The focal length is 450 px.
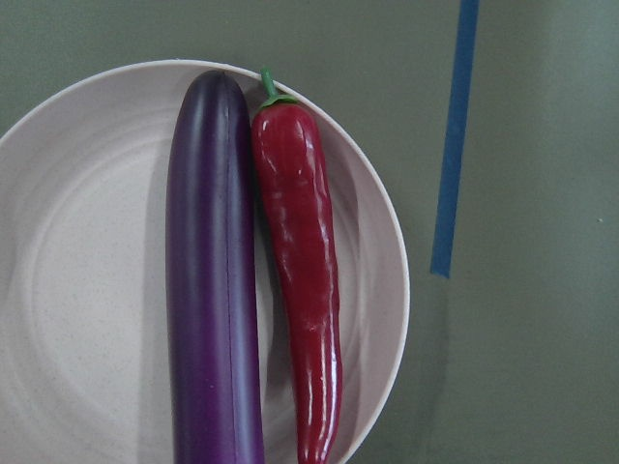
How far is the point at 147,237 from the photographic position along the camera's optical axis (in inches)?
9.62

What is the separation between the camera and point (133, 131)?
0.809ft

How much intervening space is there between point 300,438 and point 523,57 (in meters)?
0.234

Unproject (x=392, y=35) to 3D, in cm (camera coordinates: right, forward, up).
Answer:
(4.7, 25.6, 11.4)

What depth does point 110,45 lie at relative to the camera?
26.1cm

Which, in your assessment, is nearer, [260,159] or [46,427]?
[260,159]

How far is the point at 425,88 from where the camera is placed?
0.252m

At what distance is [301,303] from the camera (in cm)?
21.4

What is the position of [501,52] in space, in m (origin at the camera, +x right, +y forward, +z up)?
(0.108, 0.253, 0.103)

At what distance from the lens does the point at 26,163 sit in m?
0.234

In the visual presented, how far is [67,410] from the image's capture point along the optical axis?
0.766 ft

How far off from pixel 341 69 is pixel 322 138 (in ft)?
0.184

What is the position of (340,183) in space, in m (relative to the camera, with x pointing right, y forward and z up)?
(0.016, 0.233, 0.027)

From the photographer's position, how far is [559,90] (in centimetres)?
25.0

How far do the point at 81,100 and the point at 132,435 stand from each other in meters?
0.175

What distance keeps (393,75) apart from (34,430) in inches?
10.48

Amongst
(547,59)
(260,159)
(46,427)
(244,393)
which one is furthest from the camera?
(547,59)

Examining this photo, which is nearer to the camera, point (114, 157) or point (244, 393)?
point (244, 393)

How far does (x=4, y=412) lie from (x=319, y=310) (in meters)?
0.166

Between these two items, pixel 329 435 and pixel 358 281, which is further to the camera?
pixel 358 281

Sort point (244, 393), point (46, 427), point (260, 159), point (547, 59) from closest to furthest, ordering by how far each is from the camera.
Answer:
point (244, 393) → point (260, 159) → point (46, 427) → point (547, 59)

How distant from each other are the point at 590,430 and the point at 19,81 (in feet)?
1.204

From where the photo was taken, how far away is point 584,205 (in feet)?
0.795
